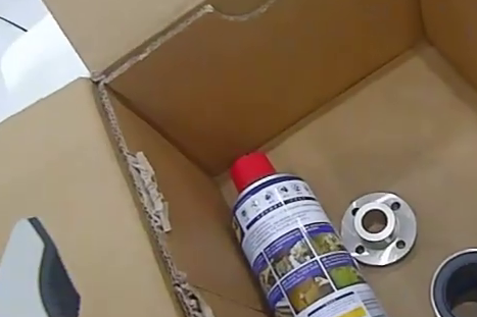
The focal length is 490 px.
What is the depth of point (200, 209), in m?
0.34
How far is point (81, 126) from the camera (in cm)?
28.2
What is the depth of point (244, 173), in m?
0.36
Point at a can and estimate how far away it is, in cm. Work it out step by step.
Location: (321, 301)
Endpoints: (268, 307), (353, 256)
Apparent size = √((353 − 268)² + (307 − 256)²) = 99 px
Physical size ≈ 6.4 cm
Depth = focal length × physical size ÷ apparent size = 490 × 6.4 ÷ 99 = 31.7 cm
